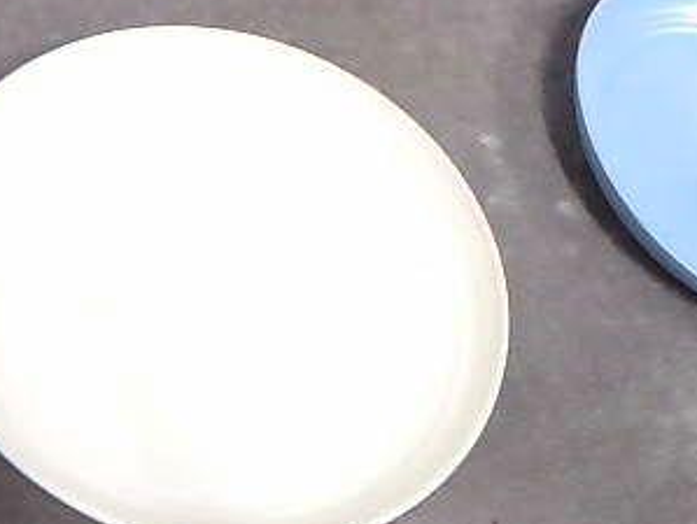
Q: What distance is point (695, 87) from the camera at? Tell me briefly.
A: Close to 510 mm.
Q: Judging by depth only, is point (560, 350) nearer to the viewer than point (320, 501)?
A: No.
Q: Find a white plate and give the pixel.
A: (213, 292)
